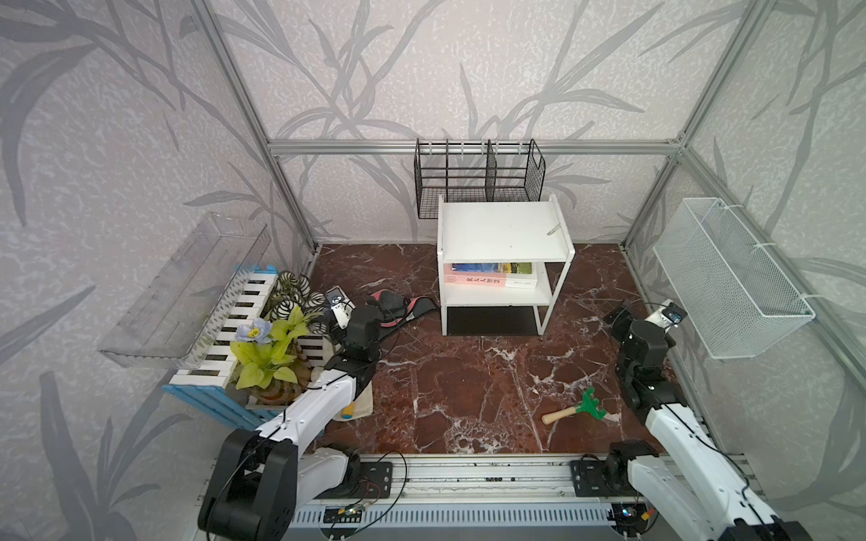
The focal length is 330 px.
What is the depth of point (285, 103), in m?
0.886
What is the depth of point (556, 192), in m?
1.117
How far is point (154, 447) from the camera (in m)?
0.631
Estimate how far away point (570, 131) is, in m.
0.957
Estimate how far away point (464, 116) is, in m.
0.918
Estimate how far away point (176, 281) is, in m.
0.684
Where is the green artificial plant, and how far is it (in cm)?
(260, 347), 72.5 cm
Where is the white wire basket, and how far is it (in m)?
(725, 301), 0.804 m
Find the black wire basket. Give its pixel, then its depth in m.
(452, 168), 1.044 m
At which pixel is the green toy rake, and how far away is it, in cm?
(590, 405), 86.1 cm
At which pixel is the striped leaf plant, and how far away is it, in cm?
(290, 292), 78.2 cm
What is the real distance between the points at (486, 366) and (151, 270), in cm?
77.5
